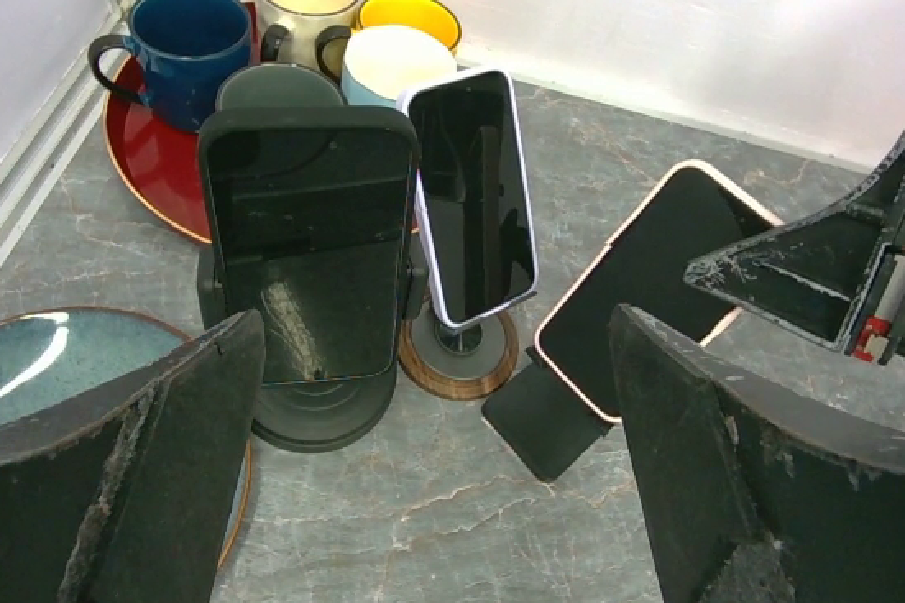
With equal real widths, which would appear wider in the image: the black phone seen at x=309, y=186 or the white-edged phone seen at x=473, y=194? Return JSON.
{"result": "the black phone"}
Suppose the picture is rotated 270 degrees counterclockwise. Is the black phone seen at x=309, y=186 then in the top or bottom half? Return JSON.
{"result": "top"}
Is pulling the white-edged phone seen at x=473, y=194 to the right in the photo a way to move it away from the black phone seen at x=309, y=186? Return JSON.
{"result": "yes"}
